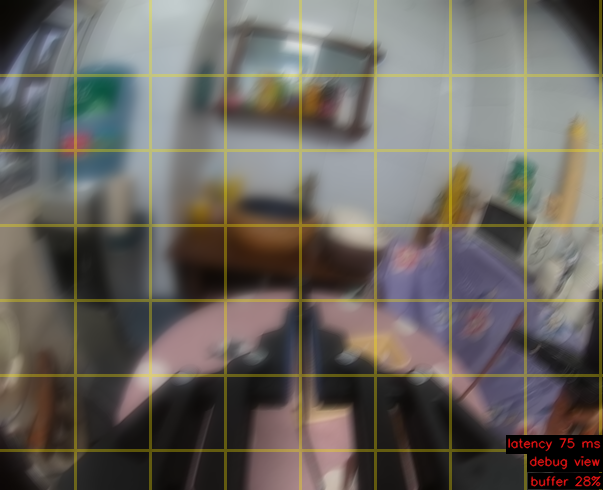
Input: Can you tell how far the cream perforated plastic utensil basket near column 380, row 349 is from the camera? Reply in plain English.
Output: The distance from the camera to the cream perforated plastic utensil basket near column 380, row 349 is 35.4cm.
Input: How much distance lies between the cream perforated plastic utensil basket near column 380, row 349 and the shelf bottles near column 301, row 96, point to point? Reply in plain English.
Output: Straight-line distance, the cream perforated plastic utensil basket near column 380, row 349 to the shelf bottles near column 301, row 96: 104.5cm.
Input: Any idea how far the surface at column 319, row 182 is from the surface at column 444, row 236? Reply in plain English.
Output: The estimated distance from the surface at column 444, row 236 to the surface at column 319, row 182 is 73.9cm.
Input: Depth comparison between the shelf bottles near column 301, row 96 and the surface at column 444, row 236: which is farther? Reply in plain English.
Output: Depth comparison of the shelf bottles near column 301, row 96 and the surface at column 444, row 236: the farther is the surface at column 444, row 236.
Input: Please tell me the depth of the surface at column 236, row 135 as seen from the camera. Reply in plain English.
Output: Seen from the camera, the surface at column 236, row 135 lies at a depth of 101.3cm.
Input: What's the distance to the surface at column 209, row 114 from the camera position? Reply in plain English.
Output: The range from the camera to the surface at column 209, row 114 is 90.6cm.
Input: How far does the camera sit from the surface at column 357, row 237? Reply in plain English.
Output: The surface at column 357, row 237 lies at roughly 77.8cm from the camera.
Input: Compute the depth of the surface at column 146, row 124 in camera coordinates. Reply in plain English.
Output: Seen from the camera, the surface at column 146, row 124 lies at a depth of 59.2cm.
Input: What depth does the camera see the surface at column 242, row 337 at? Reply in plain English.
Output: Measured from the camera, the surface at column 242, row 337 is 48.3cm away.
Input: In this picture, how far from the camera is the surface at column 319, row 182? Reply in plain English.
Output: Relative to the camera, the surface at column 319, row 182 sits at a depth of 116.9cm.
